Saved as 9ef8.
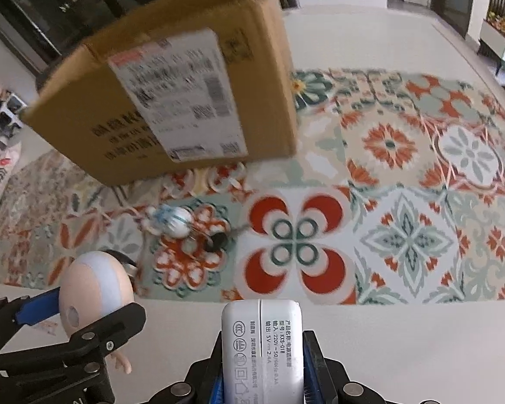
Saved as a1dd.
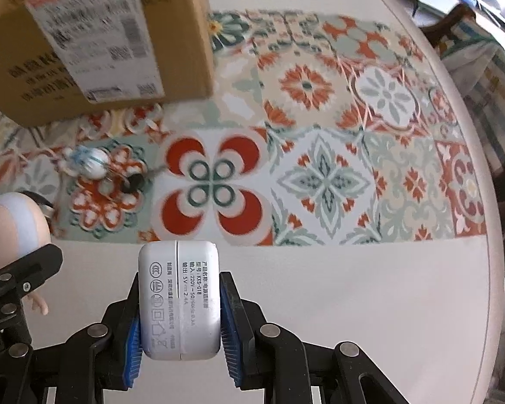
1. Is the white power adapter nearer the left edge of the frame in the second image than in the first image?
yes
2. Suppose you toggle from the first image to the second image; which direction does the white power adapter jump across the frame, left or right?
left
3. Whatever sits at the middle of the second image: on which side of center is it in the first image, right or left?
right
